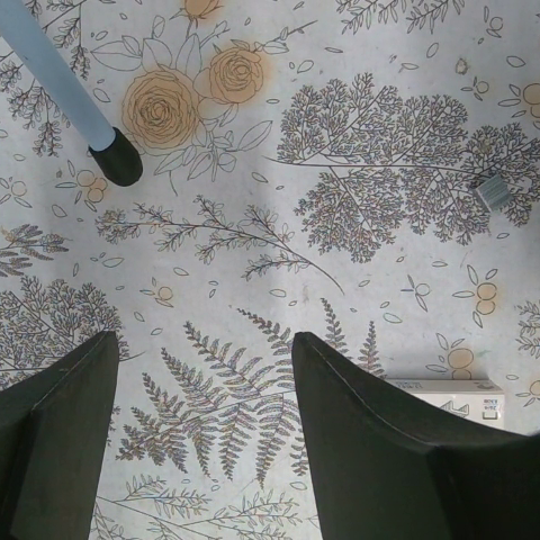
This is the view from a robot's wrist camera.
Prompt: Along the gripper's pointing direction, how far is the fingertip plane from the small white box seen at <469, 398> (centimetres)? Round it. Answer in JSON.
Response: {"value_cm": 2}

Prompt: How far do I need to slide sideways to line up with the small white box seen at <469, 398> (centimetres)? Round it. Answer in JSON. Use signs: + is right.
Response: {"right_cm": 13}

